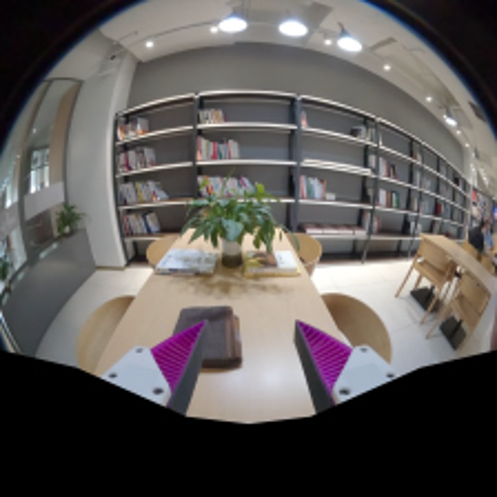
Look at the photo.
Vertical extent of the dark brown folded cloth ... 55 millimeters.
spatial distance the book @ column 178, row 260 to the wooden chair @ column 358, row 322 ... 778 millimeters.
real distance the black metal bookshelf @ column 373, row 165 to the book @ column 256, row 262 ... 2179 millimeters.
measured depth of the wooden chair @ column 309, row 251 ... 1173 millimeters.
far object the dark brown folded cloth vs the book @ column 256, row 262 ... The book.
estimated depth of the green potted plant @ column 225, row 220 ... 641 millimeters.
